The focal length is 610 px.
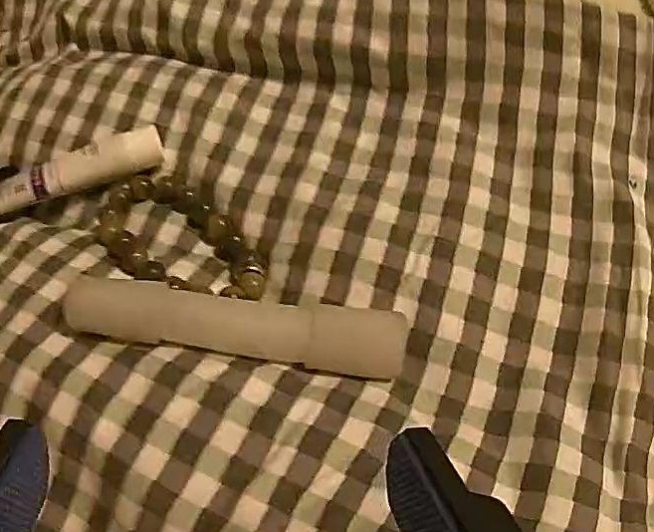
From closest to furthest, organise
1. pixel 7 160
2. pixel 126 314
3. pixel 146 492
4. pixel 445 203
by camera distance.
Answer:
1. pixel 146 492
2. pixel 126 314
3. pixel 445 203
4. pixel 7 160

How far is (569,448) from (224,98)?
0.722 ft

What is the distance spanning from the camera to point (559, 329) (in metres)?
0.219

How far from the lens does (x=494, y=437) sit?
0.649ft

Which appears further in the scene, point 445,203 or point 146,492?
point 445,203

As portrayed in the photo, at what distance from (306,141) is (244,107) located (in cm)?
3.9

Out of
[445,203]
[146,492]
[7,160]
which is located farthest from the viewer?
[7,160]

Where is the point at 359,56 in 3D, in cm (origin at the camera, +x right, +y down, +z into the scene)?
(1.8, -9.9, 28.2)

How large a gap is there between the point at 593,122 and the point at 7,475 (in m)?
0.259

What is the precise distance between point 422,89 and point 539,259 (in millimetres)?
102

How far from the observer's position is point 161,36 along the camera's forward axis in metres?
0.306

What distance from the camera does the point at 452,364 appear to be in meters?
0.219

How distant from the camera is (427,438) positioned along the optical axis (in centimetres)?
11.0

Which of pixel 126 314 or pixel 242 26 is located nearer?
pixel 126 314

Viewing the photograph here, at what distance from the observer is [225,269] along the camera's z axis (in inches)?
9.89

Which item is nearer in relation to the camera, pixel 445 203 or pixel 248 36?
pixel 445 203

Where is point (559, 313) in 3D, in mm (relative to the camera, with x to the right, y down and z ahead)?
(89, 17, 222)

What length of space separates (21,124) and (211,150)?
0.107m

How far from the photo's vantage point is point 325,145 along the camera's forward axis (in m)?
0.276

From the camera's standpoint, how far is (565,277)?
0.228 metres

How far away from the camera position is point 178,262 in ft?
0.809

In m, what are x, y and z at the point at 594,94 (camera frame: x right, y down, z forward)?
(0.125, -0.077, 0.254)

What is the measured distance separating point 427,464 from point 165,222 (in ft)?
0.636
